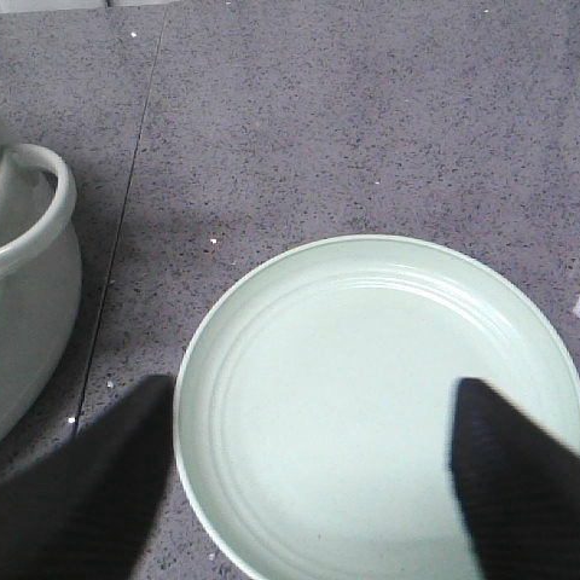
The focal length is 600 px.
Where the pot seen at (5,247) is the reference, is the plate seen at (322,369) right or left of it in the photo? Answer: right
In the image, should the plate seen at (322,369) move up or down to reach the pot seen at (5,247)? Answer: up
